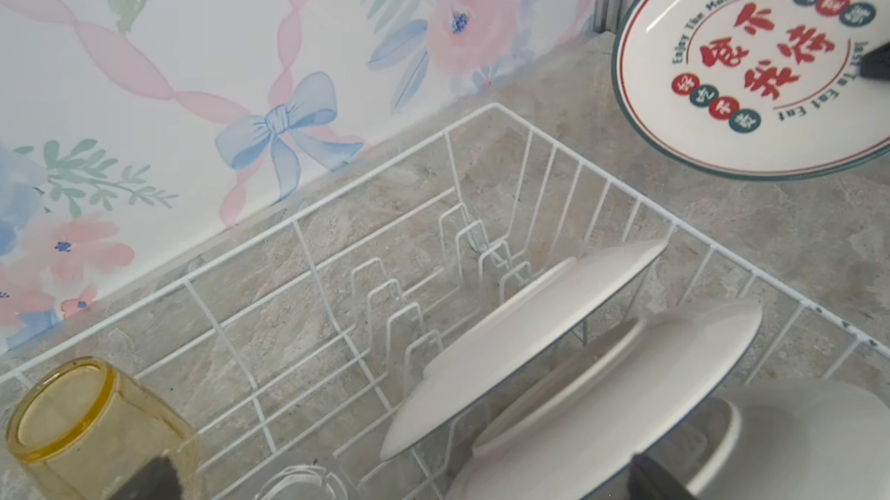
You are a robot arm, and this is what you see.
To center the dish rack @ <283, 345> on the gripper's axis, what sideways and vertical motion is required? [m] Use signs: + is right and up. [-0.10, -0.21]
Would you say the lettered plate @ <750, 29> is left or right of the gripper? right
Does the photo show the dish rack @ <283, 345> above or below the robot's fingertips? above
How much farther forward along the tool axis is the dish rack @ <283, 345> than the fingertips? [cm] 27
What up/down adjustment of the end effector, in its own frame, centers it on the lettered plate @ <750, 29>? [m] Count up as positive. 0.03
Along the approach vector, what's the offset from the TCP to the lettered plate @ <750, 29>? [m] 0.32
